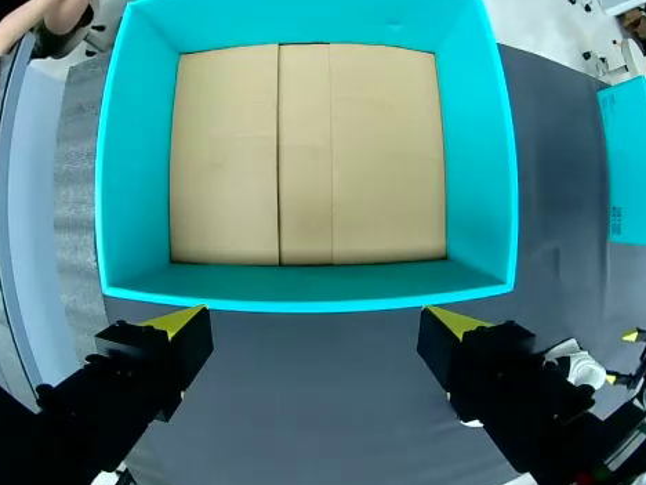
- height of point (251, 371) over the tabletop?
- 0.000 m
